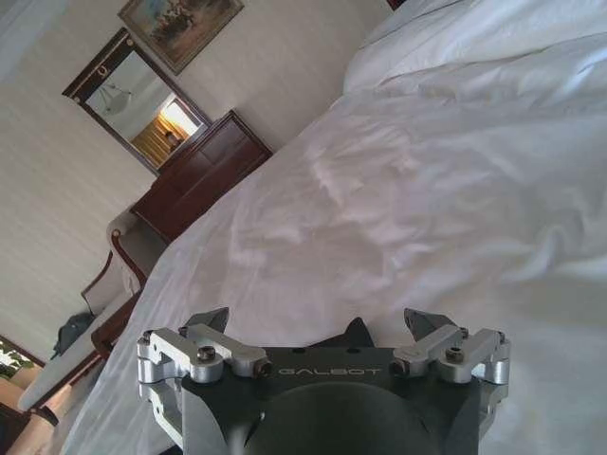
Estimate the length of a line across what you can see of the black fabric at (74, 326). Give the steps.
Actual size ~ 47.0 cm
Opposite edges: (53, 348), (88, 313)
Size in the image = sqrt((88 - 53)**2 + (348 - 313)**2) = 49 px
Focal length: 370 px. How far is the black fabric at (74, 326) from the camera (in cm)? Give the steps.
Distance from the camera = focal length * actual size / size in the image = 370 * 47.0 / 49 = 354.9 cm
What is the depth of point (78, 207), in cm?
337.4
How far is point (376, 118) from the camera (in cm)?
76.2
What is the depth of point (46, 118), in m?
3.10
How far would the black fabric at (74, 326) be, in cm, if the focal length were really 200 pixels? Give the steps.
Distance from the camera = focal length * actual size / size in the image = 200 * 47.0 / 49 = 191.8 cm
